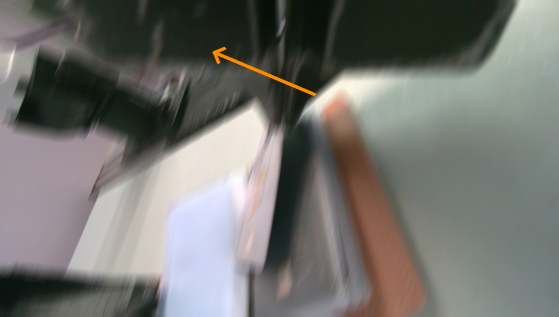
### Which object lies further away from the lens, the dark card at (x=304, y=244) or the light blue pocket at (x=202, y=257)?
The light blue pocket

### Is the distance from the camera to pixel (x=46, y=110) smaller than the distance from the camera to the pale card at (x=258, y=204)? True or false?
False

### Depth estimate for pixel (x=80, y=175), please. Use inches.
About 23.7 in

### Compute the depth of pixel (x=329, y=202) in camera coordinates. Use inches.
About 4.5 in

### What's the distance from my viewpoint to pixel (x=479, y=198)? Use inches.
About 3.4 in

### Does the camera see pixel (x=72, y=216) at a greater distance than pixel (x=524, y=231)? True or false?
True

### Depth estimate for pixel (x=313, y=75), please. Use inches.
About 3.1 in

